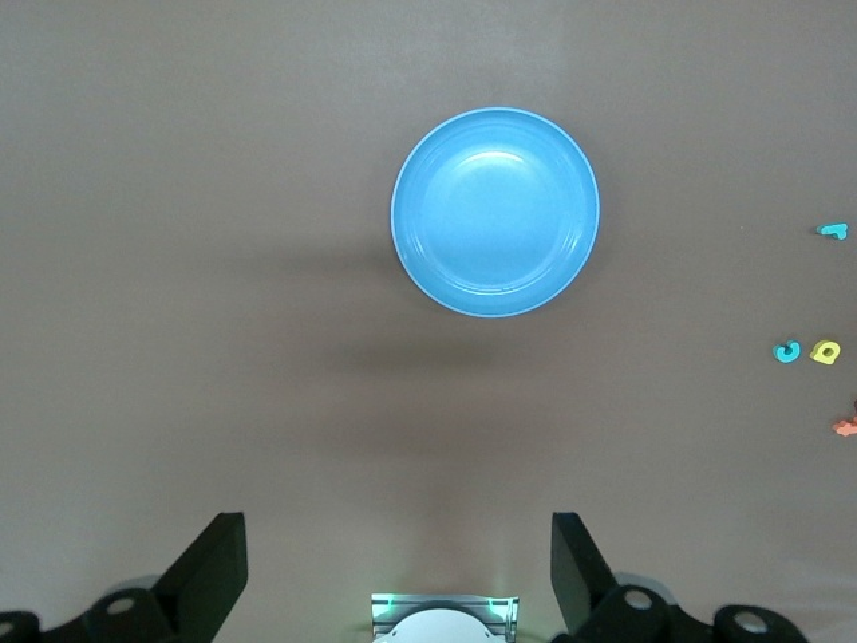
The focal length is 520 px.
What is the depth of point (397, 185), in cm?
47.8
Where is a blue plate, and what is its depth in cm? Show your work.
Position in the image: (497, 210)
Opposite edges: (495, 107), (495, 318)
Size in the image = 318 − 107 = 211 px
Actual size ≈ 19.7 cm
Depth = focal length × actual size ÷ size in the image = 520 × 19.7 ÷ 211 = 48.5 cm
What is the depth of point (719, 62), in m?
0.468
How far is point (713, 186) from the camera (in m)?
0.505
